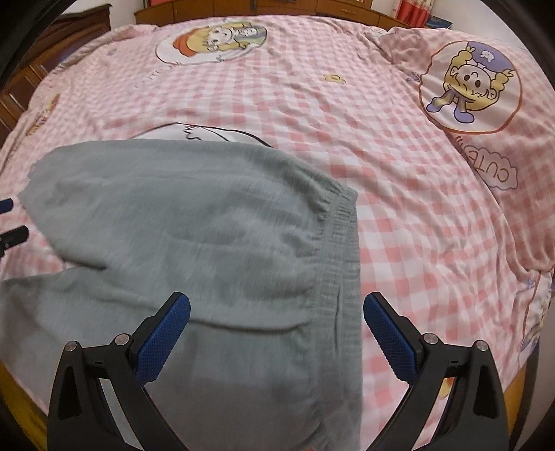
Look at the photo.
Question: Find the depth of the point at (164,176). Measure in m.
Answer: 0.216 m

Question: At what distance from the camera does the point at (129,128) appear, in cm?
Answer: 26.0 cm

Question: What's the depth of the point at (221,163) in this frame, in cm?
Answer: 22.8 cm

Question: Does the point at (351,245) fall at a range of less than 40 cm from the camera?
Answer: Yes

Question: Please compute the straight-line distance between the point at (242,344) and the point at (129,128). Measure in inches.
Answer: 14.1 in

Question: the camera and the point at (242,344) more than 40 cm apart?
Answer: No

